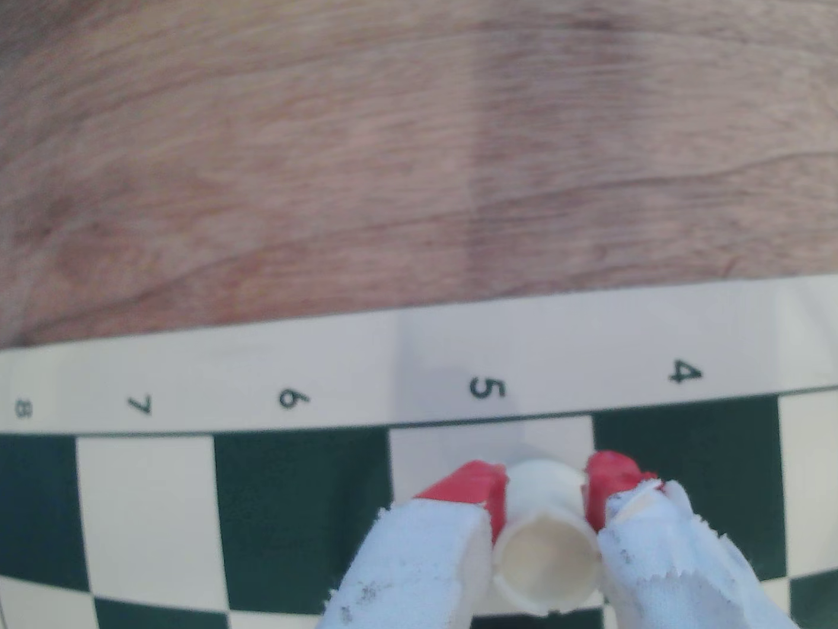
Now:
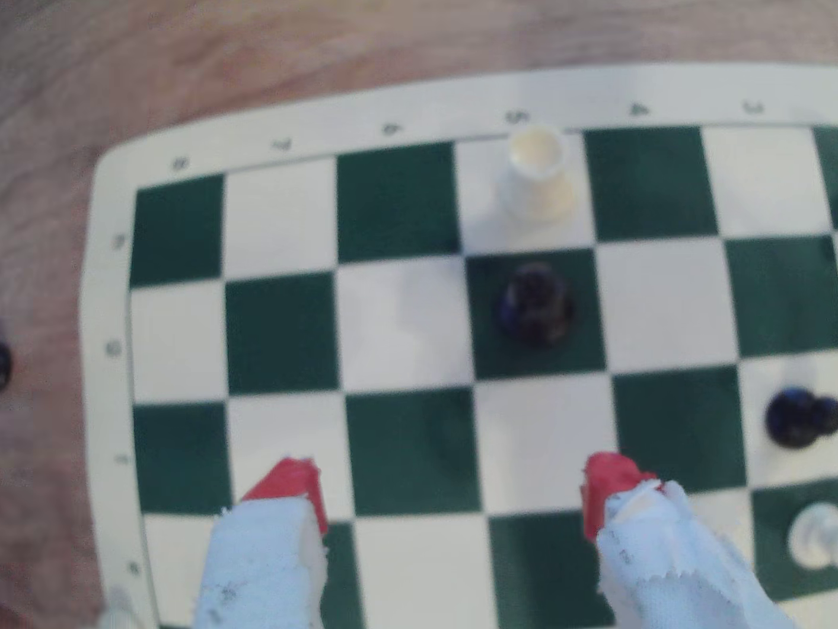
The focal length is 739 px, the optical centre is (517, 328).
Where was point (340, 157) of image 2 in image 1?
[218, 438]
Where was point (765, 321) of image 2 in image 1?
out of view
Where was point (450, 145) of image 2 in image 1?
[382, 433]
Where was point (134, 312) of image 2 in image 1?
[8, 595]
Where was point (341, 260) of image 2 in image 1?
[236, 598]
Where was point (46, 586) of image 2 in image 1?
out of view
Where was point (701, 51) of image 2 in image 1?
[785, 256]
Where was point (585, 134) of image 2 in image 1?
[598, 417]
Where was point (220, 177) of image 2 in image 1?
[71, 440]
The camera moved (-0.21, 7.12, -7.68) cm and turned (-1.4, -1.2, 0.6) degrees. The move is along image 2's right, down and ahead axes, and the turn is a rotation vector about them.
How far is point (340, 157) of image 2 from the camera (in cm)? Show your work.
Same point in image 1: (218, 438)
Lens distortion: too large to triangulate
Depth by eye ≈ 21.3 cm
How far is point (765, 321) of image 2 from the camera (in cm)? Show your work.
Same point in image 1: out of view, so can't triangulate
Depth by eye ≈ 20.1 cm
